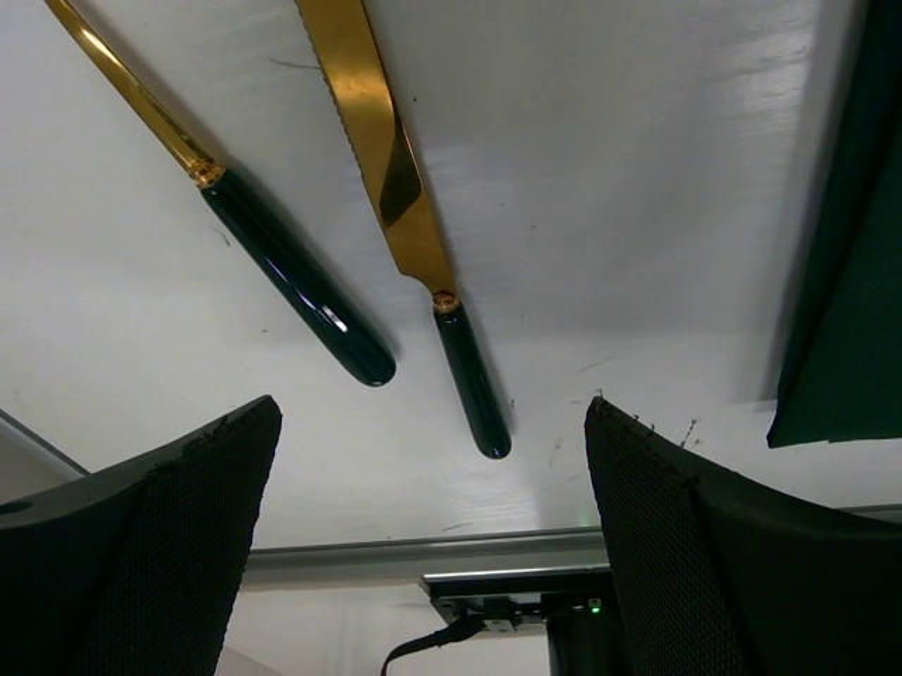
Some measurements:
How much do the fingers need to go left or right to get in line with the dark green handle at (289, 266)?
3.8cm left
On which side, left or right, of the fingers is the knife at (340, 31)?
left
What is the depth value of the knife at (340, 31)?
11.2cm
